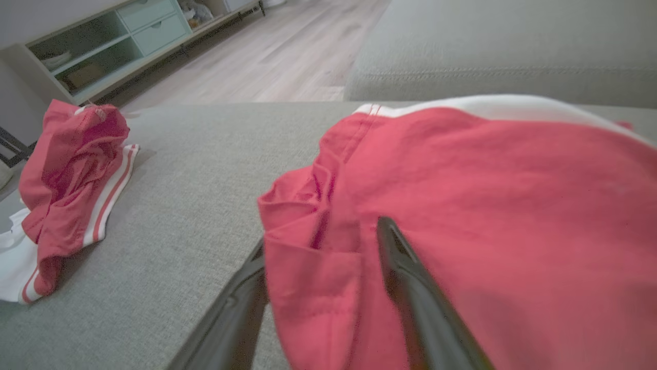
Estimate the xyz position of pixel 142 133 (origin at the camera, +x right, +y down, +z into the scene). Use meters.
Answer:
(-0.253, -0.098, 0.340)

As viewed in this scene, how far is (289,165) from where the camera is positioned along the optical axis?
212 mm

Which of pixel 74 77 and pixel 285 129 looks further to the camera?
pixel 74 77

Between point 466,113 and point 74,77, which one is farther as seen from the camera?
point 74,77

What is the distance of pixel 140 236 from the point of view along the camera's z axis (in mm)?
194

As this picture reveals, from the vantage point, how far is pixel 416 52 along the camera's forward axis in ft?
1.286

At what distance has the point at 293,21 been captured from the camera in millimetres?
2094

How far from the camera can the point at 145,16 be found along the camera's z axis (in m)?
1.578

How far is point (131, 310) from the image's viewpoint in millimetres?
153

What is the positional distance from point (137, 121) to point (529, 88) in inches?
22.46

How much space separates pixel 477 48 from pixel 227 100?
123.5cm

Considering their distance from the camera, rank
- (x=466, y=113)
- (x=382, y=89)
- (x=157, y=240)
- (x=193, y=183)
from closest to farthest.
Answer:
1. (x=466, y=113)
2. (x=157, y=240)
3. (x=193, y=183)
4. (x=382, y=89)

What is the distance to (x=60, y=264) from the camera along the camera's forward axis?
7.67 inches

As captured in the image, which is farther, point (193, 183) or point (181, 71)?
point (181, 71)

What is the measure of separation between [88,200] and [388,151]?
253mm

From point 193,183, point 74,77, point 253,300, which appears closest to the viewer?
point 253,300

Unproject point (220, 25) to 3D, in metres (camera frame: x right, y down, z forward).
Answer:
(-1.130, -1.892, 2.604)

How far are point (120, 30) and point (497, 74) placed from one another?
2165 mm

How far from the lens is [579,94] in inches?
12.34

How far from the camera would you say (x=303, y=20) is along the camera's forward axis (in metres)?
2.050

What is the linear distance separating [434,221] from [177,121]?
36.4cm

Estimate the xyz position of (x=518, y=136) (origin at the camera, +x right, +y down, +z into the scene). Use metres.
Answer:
(0.091, -0.033, 0.119)

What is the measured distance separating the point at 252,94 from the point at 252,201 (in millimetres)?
1263
